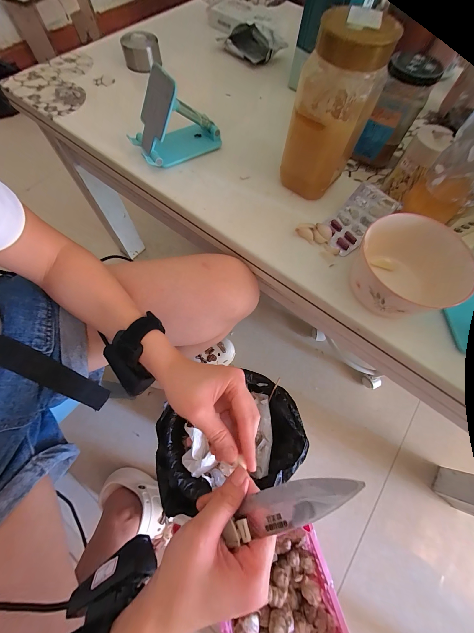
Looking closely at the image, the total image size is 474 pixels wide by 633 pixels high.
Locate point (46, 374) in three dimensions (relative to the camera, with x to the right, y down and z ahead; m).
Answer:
(-0.241, 0.073, 0.297)

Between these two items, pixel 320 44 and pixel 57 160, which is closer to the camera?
pixel 320 44

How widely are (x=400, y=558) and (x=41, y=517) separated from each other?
78.2 centimetres

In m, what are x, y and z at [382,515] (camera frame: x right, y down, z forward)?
(0.368, 0.504, 0.596)

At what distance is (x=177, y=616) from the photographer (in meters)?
0.154

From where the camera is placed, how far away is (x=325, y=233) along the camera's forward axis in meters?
0.305

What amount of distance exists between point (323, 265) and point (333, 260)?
0.015m

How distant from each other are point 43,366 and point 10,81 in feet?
1.706

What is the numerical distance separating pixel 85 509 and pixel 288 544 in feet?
1.613

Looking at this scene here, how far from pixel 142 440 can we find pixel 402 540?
708 mm

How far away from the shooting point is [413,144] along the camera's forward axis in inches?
11.73

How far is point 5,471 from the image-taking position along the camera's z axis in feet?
0.929

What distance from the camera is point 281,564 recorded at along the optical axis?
1.588 ft

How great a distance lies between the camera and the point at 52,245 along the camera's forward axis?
0.866 feet

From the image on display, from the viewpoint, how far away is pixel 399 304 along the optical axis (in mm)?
232

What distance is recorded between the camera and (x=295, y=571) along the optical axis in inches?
18.97

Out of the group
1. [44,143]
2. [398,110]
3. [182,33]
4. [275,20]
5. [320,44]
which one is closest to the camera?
[320,44]

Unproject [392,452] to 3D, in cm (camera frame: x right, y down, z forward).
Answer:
(43.1, 37.5, 64.9)

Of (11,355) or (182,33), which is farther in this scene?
(182,33)

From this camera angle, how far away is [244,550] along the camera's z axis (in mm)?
173

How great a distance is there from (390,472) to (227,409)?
64.3 cm

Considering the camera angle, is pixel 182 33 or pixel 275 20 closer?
pixel 275 20

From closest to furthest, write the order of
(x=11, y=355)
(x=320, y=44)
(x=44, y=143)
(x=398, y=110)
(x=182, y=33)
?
(x=320, y=44)
(x=11, y=355)
(x=398, y=110)
(x=182, y=33)
(x=44, y=143)
